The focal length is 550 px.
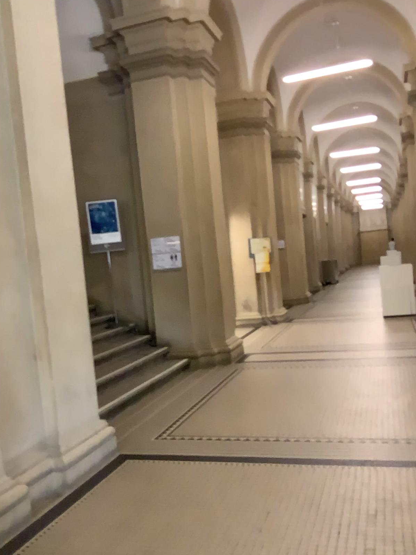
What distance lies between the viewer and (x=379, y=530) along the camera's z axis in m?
2.73

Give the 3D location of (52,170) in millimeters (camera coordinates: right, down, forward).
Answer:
(-1102, -760, 3911)

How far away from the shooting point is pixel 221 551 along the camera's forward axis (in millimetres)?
2680

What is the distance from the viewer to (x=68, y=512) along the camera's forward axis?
128 inches

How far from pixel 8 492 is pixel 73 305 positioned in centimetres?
135

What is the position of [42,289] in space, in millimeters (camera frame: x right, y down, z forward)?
(-1142, 84, 3775)

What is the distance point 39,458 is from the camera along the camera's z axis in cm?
353

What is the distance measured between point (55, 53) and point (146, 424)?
10.1 ft

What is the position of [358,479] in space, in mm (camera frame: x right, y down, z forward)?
(940, 1257, 3390)

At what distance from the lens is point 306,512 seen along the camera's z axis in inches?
118

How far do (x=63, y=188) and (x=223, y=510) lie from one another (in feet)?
8.00

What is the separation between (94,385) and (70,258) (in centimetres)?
102

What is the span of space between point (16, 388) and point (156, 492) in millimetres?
1109

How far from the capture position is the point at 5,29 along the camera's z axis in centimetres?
362

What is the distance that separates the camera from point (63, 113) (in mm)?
4088

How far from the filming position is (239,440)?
4252mm

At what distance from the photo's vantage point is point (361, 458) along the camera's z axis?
12.2ft
